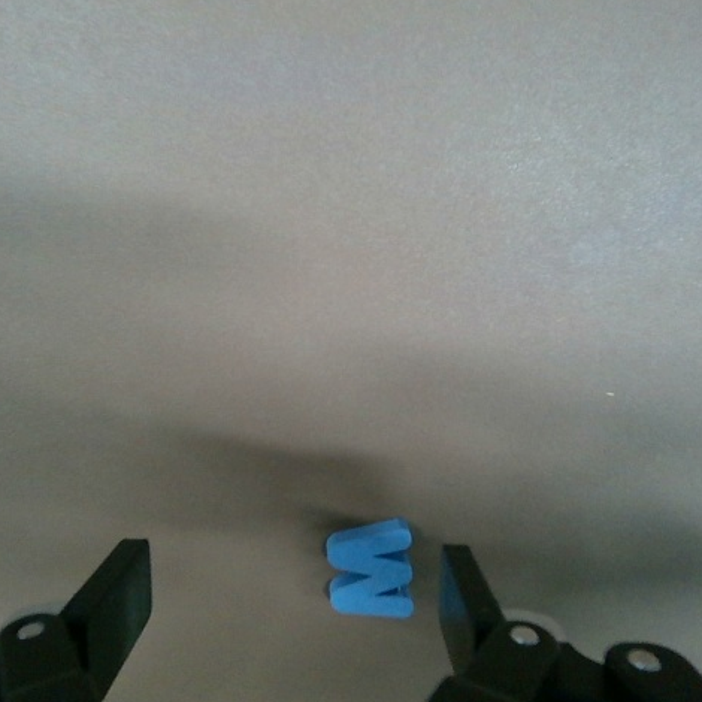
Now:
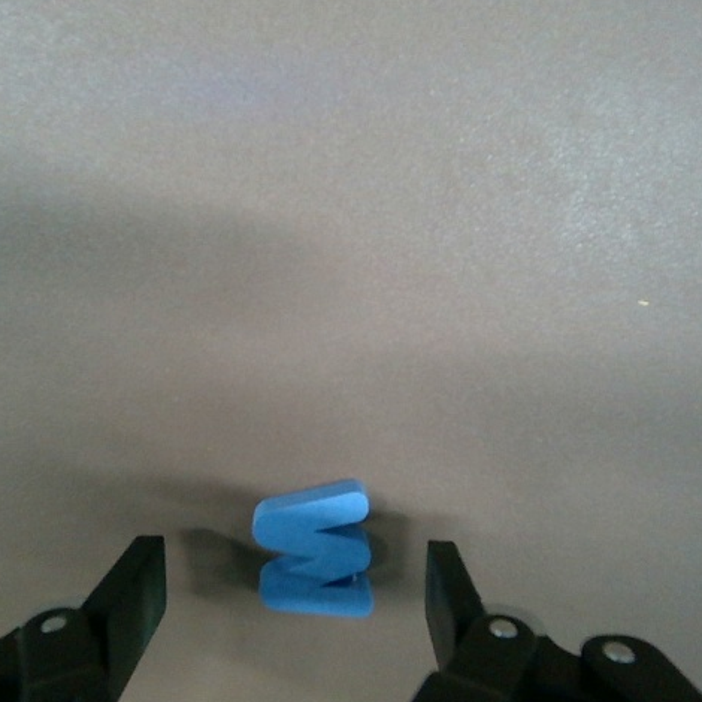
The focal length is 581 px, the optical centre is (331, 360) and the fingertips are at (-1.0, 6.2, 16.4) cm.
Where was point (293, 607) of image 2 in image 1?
[354, 610]
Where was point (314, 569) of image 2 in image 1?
[370, 584]
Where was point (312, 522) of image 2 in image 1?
[371, 549]
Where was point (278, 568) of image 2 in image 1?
[343, 582]
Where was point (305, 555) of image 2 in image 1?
[364, 573]
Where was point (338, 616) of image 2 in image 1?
[387, 617]
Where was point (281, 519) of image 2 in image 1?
[347, 548]
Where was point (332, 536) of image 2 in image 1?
[385, 560]
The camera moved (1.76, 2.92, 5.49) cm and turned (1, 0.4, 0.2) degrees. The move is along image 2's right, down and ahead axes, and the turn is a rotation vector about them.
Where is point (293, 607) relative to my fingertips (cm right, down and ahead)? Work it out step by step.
In image 1: (354, 610)
Lens distortion: small
With the camera's turn undone = (354, 610) rotated by (-1, -0.4, -0.2) degrees = (351, 622)
Disparity in x = 351 - 293 = 58 px
Pixels from centre = 351 - 331 = 20 px
Depth = (focal length · move right - pixels from centre · move ahead) / disparity = (581 · 1.76 - 20 · 5.49) / 58 = (1022.56 - 109.8) / 58 = 912.76 / 58 = 15.7 cm
Right of the camera = (x - centre x) · depth / focal length = (293 - 331) · 15.7 / 581 = -1.0 cm
Down from the camera = (y - centre y) · depth / focal length = (607 - 360) · 15.7 / 581 = 6.7 cm
Offset = (right, down, depth) - fingertips = (-1.0, 6.7, 15.7) - (-1.0, 6.2, 16.4) = (0.0, 0.5, -0.7) cm
Would the fingertips close on that exact spot? yes
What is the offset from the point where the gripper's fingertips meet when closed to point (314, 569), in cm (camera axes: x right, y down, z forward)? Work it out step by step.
In image 1: (370, 584)
Lens distortion: small
With the camera's turn undone = (370, 584) rotated by (-1, -0.4, -0.2) degrees = (367, 595)
Disparity in x = 367 - 314 = 53 px
Pixels from centre = 367 - 331 = 36 px
Depth = (focal length · move right - pixels from centre · move ahead) / disparity = (581 · 1.76 - 36 · 5.49) / 53 = (1022.56 - 197.64) / 53 = 824.92 / 53 = 15.6 cm
Right of the camera = (x - centre x) · depth / focal length = (314 - 331) · 15.6 / 581 = -0.5 cm
Down from the camera = (y - centre y) · depth / focal length = (569 - 360) · 15.6 / 581 = 5.6 cm
Offset = (right, down, depth) - fingertips = (-0.5, 5.6, 15.6) - (-1.0, 6.2, 16.4) = (0.5, -0.6, -0.8) cm
Would the fingertips close on that exact spot? yes
